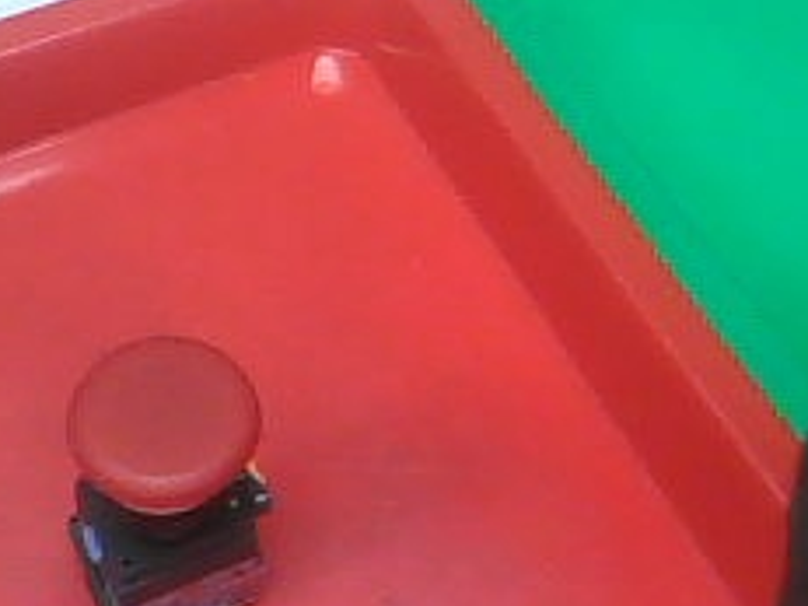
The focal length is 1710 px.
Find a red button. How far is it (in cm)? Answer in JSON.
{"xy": [166, 422], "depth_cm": 33.8}
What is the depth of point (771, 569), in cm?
39.2
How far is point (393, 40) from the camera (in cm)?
49.0
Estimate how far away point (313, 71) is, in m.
0.500
